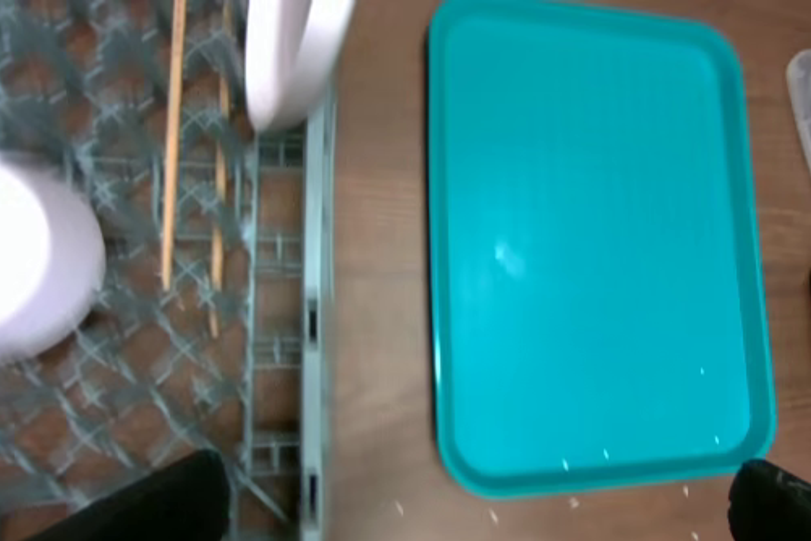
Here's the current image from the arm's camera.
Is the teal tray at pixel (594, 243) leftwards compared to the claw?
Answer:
no
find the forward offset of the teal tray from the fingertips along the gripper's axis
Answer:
356 mm
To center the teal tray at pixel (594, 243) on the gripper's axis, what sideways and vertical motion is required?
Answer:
97 mm right and 89 mm down
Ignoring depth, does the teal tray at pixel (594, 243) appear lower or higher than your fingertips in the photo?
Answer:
higher
